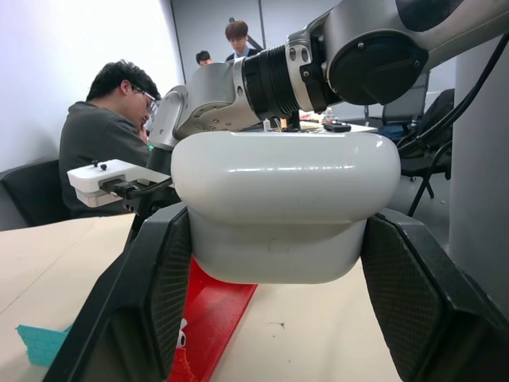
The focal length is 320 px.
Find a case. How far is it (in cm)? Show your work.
Pixel: (285, 204)
Edges: (187, 207), (380, 209)
Span in the image = √((380 − 187)² + (209 − 207)²) = 193 px
Real span ≈ 4.8 cm
Distance = focal length × real span ÷ span in the image = 320 × 4.8 ÷ 193 = 8.0 cm
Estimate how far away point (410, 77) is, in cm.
22.6
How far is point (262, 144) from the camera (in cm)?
7.8
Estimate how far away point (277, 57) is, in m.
0.252
